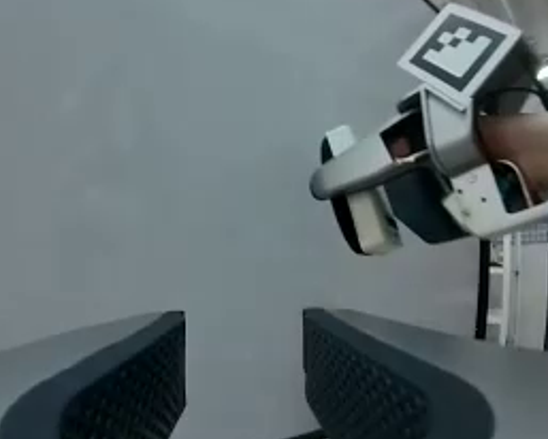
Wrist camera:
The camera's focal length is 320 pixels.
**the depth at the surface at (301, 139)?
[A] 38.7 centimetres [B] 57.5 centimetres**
[A]

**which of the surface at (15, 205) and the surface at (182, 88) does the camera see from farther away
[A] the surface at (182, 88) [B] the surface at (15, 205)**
[A]

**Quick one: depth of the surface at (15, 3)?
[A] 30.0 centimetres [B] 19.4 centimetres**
[B]

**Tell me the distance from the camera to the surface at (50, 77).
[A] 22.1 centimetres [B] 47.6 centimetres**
[A]

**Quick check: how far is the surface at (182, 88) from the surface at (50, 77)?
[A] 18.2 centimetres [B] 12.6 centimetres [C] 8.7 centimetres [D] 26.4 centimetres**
[B]

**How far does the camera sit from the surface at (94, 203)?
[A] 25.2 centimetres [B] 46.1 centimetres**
[A]

